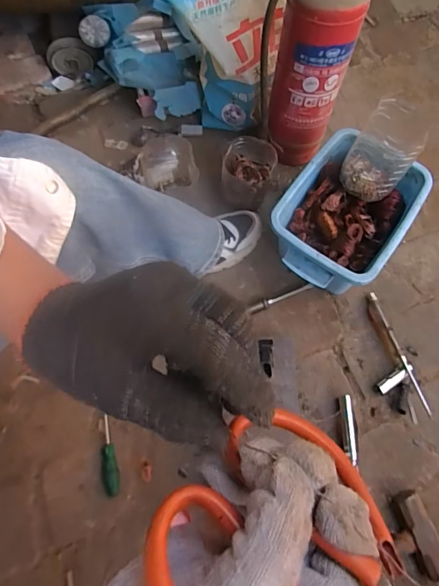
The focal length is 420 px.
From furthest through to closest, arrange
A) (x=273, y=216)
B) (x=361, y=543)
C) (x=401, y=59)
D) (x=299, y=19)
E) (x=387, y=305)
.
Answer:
(x=401, y=59) → (x=387, y=305) → (x=273, y=216) → (x=299, y=19) → (x=361, y=543)

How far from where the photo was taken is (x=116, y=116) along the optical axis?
0.922 metres

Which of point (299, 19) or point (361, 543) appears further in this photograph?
point (299, 19)

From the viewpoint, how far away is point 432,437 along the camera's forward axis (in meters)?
0.737

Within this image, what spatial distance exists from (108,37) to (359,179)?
0.630m

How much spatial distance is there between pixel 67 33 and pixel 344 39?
697 millimetres

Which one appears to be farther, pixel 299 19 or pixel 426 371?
pixel 426 371

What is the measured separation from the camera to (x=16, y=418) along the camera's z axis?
748 mm

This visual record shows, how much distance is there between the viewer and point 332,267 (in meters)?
0.666

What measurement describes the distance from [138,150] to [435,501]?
2.700 ft

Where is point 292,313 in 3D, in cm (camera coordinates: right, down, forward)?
(13.5, 2.3, 79.4)

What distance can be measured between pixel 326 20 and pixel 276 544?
2.030ft

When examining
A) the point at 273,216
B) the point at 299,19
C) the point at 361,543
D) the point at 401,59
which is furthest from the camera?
the point at 401,59

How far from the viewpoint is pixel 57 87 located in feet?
3.175

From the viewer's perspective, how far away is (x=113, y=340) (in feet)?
0.730

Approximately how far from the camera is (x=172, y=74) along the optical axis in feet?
2.898

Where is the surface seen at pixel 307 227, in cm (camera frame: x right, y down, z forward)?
(16.3, -13.1, 76.4)

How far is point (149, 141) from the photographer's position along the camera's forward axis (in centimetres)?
88.6

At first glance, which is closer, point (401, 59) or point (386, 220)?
point (386, 220)

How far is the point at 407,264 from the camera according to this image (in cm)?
80.8

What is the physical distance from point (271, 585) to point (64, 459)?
2.029 ft

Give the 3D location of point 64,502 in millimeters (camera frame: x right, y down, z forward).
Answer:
(-227, 289, 737)
